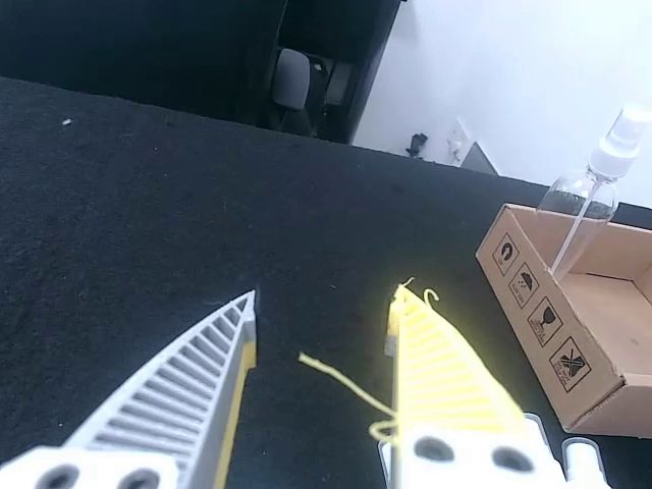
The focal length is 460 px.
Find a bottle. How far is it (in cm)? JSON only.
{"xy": [578, 206], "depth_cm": 29.6}
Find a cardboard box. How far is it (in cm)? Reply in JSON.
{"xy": [583, 328], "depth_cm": 24.6}
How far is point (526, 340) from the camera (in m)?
0.29
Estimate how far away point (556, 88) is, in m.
1.10
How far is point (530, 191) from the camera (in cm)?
47.2
